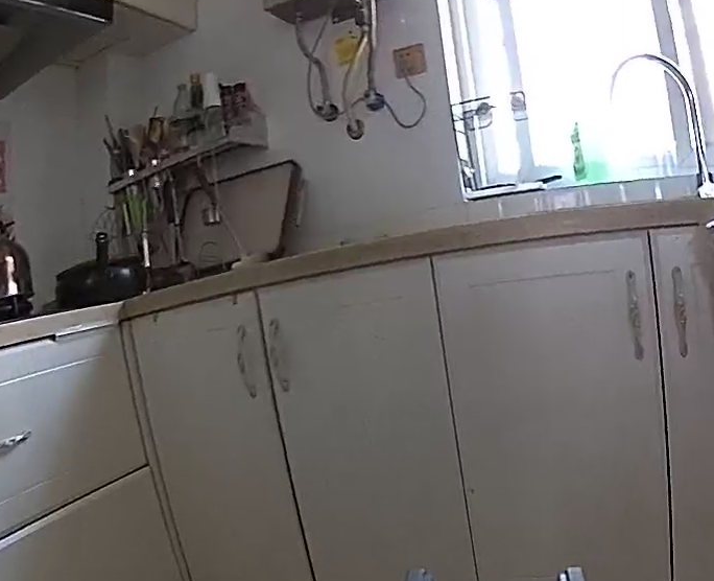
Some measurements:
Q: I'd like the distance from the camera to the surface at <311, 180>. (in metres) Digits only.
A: 1.793
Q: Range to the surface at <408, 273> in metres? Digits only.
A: 1.128
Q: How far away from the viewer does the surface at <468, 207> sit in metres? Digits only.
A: 1.619
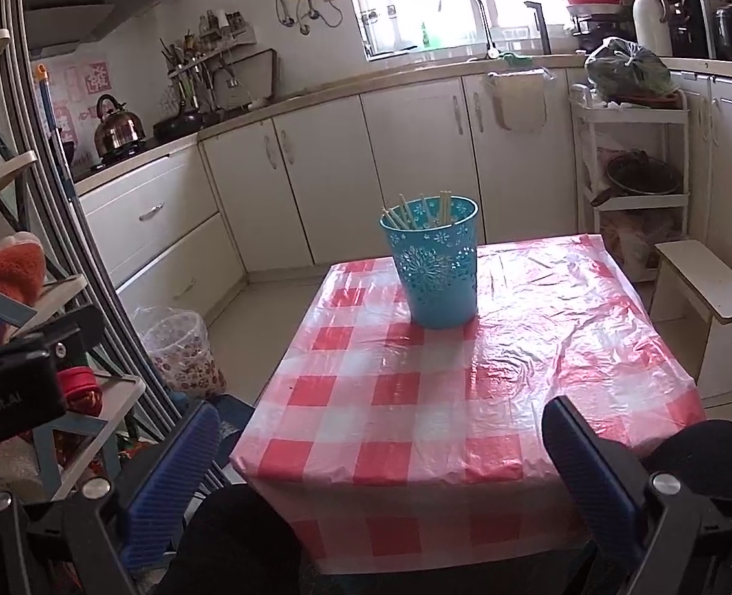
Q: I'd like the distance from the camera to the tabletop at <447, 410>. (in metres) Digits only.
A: 0.419
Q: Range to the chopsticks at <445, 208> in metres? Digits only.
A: 0.559
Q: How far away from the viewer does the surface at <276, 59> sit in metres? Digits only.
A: 1.747
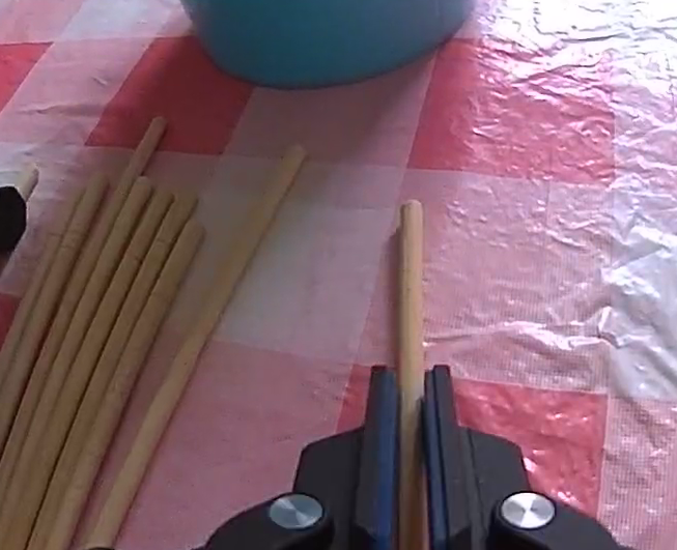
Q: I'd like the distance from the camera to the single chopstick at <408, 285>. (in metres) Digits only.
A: 0.145
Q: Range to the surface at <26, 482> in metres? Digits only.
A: 0.134
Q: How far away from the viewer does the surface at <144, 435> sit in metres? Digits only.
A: 0.137
